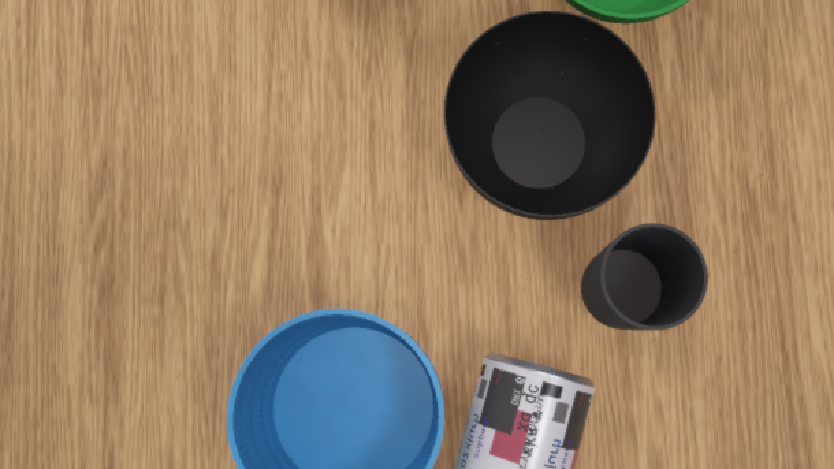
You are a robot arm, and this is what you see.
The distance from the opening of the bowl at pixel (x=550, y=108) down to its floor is 0.061 meters.
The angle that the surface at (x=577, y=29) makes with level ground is 82°.
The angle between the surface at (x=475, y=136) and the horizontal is 46°.
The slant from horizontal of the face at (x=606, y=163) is 49°.
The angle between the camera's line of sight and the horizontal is 79°.
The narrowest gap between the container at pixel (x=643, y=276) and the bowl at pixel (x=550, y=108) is 0.022 meters.
